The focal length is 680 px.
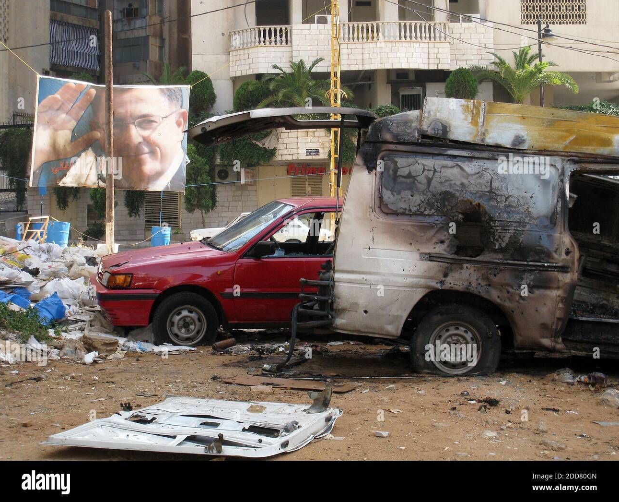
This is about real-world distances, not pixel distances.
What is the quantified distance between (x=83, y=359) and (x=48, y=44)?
31527 mm

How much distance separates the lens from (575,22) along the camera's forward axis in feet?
97.5

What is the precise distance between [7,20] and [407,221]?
1217 inches

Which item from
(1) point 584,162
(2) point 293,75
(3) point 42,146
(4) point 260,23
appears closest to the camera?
(1) point 584,162

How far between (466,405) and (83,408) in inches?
117

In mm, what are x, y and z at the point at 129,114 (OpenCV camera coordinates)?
(-6289, -4755, 23748)

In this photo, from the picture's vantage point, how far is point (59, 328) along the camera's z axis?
8366 mm

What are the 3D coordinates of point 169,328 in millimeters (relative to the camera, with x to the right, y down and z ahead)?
(-1554, 860, 7539)

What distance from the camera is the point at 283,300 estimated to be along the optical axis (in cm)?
761

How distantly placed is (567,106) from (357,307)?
27.2m

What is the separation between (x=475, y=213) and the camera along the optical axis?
5.92m

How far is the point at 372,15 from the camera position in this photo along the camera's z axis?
3272 cm

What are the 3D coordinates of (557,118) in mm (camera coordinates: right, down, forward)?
(2225, -1186, 6094)

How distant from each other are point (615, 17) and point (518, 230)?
28.1m

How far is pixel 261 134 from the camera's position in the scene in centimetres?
2867

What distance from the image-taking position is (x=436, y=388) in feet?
18.8

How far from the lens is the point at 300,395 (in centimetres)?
570

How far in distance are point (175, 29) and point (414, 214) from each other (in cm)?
3583

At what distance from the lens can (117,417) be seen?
4437 millimetres

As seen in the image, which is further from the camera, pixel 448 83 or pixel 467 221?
pixel 448 83
